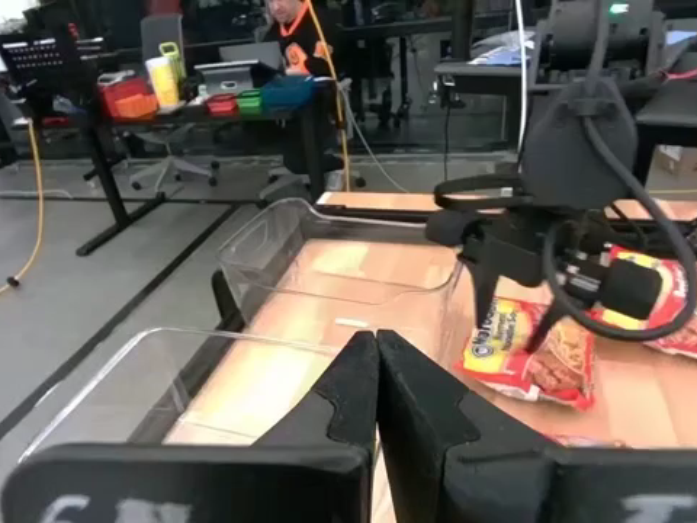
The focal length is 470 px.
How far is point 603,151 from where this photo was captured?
28.1 cm

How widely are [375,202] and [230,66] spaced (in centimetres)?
158.8

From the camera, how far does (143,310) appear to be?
2161 mm

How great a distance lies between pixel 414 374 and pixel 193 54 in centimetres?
262.5

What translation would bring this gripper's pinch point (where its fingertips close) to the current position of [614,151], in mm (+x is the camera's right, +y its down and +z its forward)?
(152, -85, 173)

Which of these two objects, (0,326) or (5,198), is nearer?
(0,326)

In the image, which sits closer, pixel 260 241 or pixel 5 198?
pixel 260 241

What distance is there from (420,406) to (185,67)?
253.5 centimetres

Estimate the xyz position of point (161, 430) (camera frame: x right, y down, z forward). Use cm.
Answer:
(-17.5, 15.9, 42.9)

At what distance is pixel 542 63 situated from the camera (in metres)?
0.348

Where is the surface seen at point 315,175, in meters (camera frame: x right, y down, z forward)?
(-0.177, -0.459, 2.501)

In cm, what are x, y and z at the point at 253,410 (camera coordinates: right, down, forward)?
(-9.2, 14.4, 44.9)

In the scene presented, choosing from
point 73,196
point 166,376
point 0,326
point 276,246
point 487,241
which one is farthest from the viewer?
point 73,196

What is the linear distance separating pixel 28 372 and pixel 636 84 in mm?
2216

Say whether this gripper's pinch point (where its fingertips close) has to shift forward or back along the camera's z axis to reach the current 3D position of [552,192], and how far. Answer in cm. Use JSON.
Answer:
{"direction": "forward", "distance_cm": 19.2}

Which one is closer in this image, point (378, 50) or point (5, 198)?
point (378, 50)

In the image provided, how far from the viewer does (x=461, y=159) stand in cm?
349.0

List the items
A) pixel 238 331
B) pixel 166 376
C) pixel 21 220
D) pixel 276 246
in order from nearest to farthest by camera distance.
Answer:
pixel 166 376
pixel 238 331
pixel 276 246
pixel 21 220

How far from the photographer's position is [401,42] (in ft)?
11.169

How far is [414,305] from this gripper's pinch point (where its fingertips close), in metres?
0.467

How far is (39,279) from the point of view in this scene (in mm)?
2511

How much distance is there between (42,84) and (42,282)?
1033 mm

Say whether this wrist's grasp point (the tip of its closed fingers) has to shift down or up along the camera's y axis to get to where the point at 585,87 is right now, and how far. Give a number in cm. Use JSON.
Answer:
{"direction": "up", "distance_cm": 12.2}

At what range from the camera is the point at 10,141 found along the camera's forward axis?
417.0 centimetres

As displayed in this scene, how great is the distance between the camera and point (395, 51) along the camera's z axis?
3.430 meters

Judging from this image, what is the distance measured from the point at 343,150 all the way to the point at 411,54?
1317 millimetres

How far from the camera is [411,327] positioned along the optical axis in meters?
0.535
